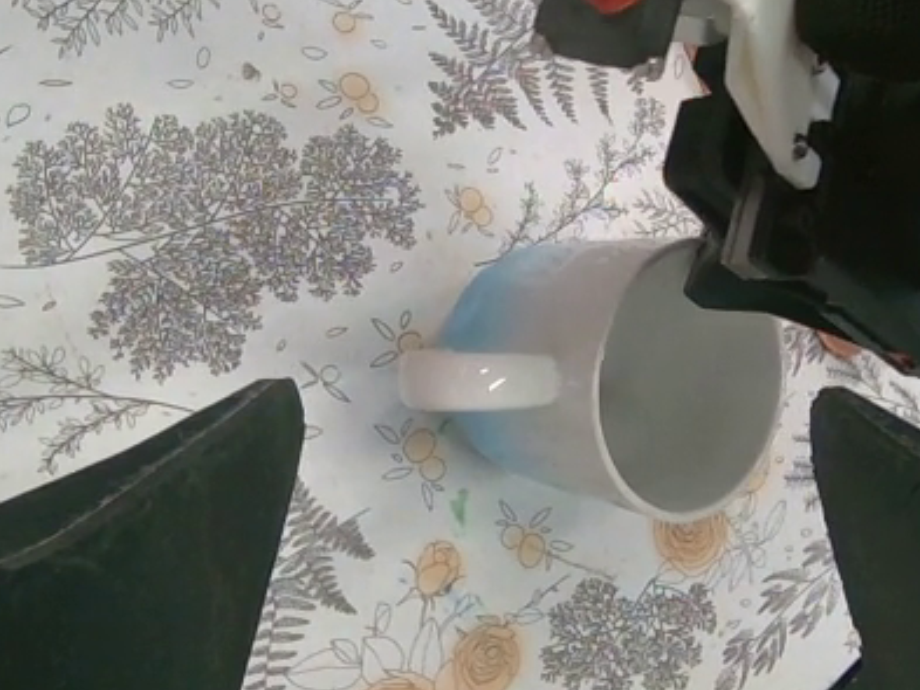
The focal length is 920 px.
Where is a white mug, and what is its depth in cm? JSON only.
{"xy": [577, 368], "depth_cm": 25.7}
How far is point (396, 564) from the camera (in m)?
0.32
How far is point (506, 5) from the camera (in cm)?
37.3
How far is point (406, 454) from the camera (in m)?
0.33
